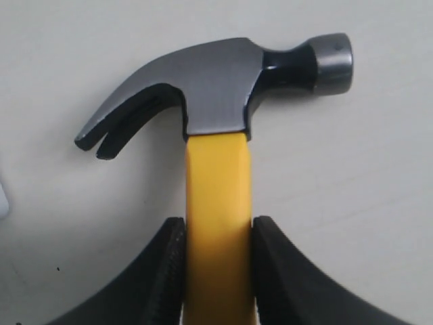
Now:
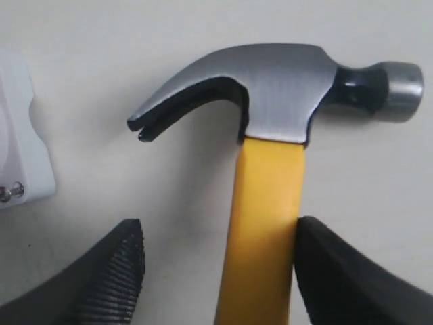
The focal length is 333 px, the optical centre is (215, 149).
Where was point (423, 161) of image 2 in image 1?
[371, 127]
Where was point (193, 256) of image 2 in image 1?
hidden
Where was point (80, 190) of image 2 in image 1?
[36, 206]
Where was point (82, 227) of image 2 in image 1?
[44, 244]
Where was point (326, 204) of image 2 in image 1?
[283, 184]
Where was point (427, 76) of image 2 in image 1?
[363, 40]
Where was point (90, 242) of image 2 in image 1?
[54, 258]
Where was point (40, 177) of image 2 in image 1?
out of view
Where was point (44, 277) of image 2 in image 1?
[14, 299]
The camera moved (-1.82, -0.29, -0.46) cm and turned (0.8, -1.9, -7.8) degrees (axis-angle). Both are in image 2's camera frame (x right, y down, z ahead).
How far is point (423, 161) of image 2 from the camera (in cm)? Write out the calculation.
Match in image 1: (371, 127)
Lens distortion: small
Corrected for the turn = (371, 127) rotated by (-0.8, 1.9, 7.8) degrees = (386, 154)
Disparity in x = 386 − 423 = -37 px
Pixels from centre = 386 − 215 = 171 px
Depth = (focal length × move right − pixels from centre × move ahead) / disparity = (333 × (-1.82) − 171 × (-0.46)) / (-37) = (-606.06 − (-78.66)) / (-37) = -527.4 / (-37) = 14.3 cm
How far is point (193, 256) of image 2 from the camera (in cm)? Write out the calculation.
Match in image 1: hidden, so can't triangulate
Estimated depth ≈ 17.5 cm
